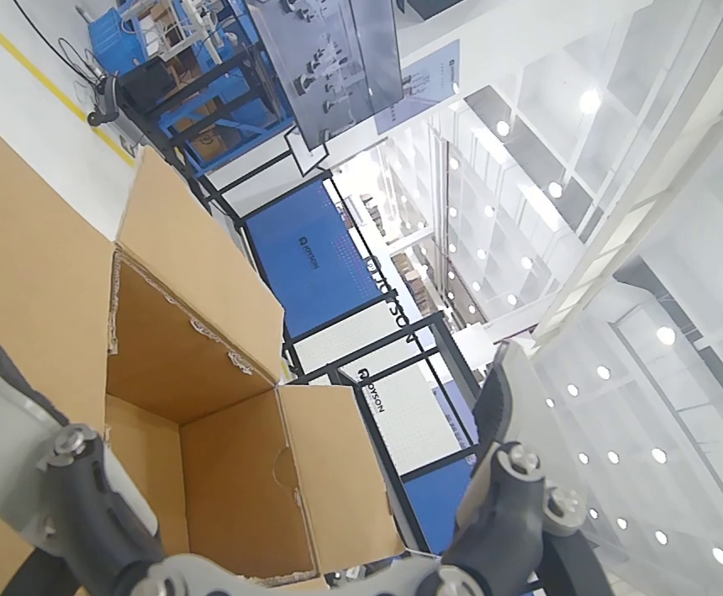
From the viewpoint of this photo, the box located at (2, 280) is 0.17 metres away.
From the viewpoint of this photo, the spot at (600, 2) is 3.70 metres away.
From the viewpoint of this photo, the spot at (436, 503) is 2.87 metres away.
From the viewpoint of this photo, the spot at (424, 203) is 6.98 metres away.
